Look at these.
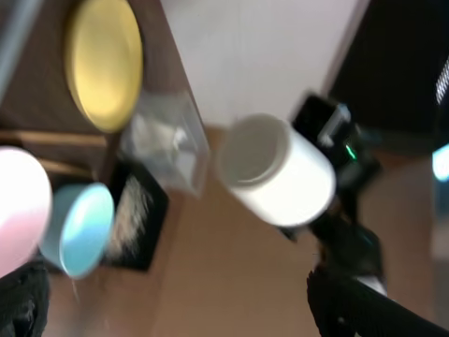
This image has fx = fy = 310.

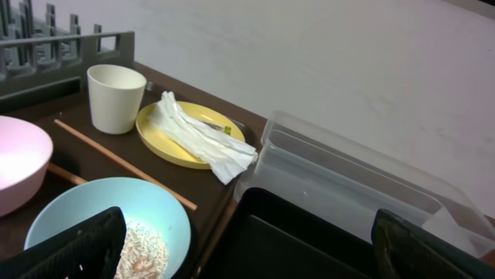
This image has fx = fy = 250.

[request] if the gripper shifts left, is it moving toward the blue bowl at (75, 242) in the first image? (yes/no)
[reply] Yes.
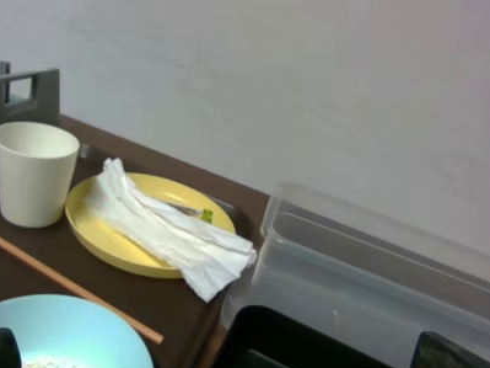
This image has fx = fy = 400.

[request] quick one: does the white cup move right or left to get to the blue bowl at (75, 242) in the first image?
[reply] Left.
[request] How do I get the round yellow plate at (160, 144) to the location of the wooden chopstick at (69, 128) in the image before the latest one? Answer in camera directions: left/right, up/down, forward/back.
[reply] Left 114 mm, up 23 mm, back 42 mm.
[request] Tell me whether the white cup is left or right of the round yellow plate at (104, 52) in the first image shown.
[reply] Right.
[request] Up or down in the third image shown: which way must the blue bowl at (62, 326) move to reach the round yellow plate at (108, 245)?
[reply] Up.
